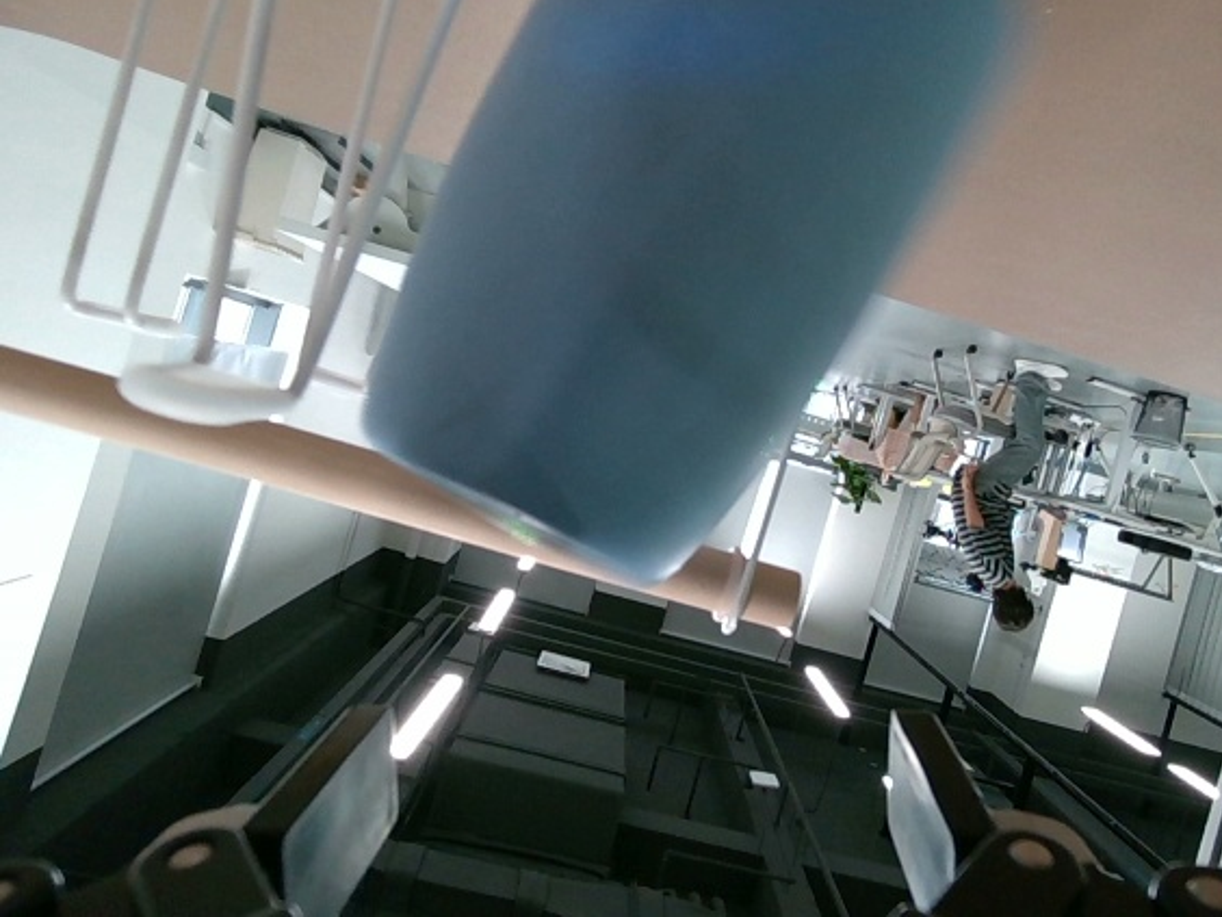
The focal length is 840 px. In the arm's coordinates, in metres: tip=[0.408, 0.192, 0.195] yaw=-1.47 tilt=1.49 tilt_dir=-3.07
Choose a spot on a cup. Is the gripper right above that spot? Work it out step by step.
Cup: at (694, 202)
Spot straight below the gripper: above the image
Gap right in the image ≈ -0.015 m
Gap up in the image ≈ 0.049 m (as if seen from straight overhead; perspective puts the point's pixel below the landing spot)
Image right, in the arm's axes = (cos(yaw), sin(yaw)) = (cos(-1.47), sin(-1.47)) = (0.101, -0.995)
Image up, in the arm's axes = (-sin(yaw), cos(yaw)) = (0.995, 0.101)
Move = gap right × image right + gap up × image up = -0.015 × (0.101, -0.995) + 0.049 × (0.995, 0.101) = (0.047, 0.020) m
Goal = tip + move = (0.408, 0.192) + (0.047, 0.020) = (0.455, 0.212) m
Distance to move = √(0.047² + 0.020²) = 0.051 m
Lined up (within 0.02 m)? 0.051 ≥ 0.02, so no
